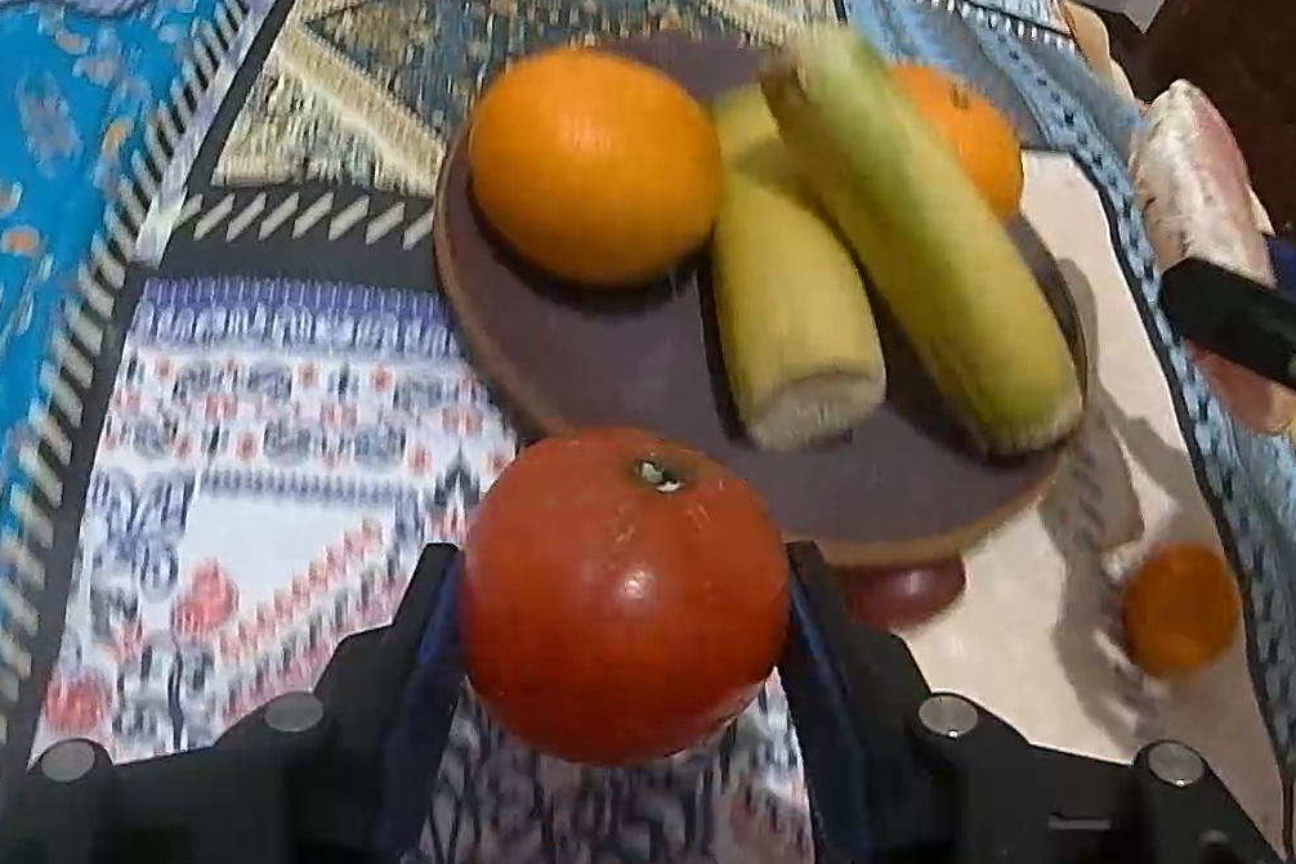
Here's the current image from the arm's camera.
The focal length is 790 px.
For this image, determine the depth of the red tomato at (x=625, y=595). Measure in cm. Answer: 8.9 centimeters.
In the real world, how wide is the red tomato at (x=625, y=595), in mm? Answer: 42 millimeters.
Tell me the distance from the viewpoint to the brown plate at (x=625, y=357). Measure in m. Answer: 0.194 meters.
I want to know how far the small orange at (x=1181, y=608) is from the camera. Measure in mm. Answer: 167 millimeters.
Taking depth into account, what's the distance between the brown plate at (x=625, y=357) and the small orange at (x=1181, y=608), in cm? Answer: 16.6 centimeters.
